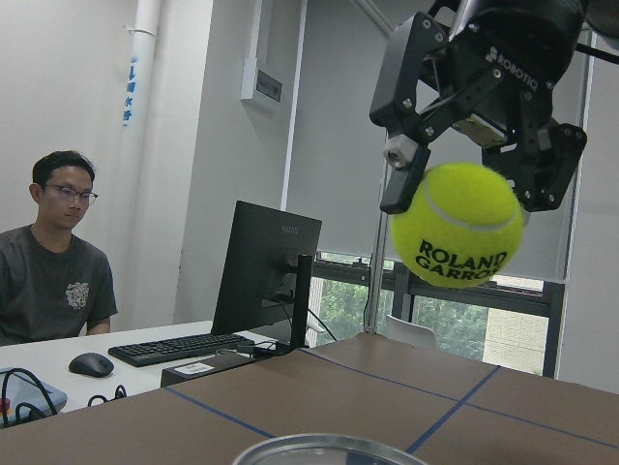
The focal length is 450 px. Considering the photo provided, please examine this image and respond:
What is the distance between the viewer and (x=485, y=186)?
22.1 cm

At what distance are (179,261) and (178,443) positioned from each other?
5.979 ft

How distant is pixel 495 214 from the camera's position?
8.56 inches

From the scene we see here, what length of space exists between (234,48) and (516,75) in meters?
2.49

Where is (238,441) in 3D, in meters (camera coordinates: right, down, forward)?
(-0.096, 0.279, 0.607)

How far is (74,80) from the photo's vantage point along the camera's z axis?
93.97 inches

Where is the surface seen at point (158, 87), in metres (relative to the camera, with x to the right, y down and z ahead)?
(-0.835, -0.809, 2.476)

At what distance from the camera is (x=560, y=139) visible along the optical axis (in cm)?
27.8

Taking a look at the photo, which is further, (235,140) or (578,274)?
(235,140)

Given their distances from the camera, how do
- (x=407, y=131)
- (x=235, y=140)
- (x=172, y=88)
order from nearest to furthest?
(x=407, y=131)
(x=172, y=88)
(x=235, y=140)

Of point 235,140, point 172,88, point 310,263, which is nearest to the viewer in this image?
point 310,263

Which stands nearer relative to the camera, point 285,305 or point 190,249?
point 285,305

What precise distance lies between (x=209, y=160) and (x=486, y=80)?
2.29m

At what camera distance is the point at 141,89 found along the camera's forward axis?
2399 mm

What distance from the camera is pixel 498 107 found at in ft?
0.87

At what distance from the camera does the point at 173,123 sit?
7.894 ft

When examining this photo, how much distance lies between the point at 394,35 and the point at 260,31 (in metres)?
2.63

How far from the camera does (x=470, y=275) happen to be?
0.23 metres

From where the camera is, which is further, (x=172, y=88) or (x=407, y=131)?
(x=172, y=88)

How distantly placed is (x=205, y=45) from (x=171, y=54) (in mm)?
237

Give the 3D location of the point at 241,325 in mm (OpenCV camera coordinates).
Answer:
(-168, 226, 1109)

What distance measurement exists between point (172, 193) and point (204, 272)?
0.47m

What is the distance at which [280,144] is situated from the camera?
298.1 cm
